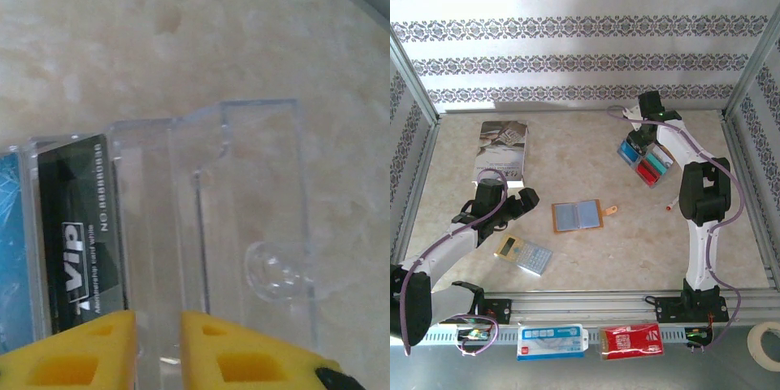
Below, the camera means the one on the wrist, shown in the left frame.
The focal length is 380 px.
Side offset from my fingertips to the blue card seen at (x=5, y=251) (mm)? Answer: left: 57
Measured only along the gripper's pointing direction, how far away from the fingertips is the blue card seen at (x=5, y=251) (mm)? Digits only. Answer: 47
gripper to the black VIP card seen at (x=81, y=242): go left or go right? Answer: left
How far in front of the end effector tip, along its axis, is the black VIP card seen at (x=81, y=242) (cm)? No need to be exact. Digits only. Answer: 4
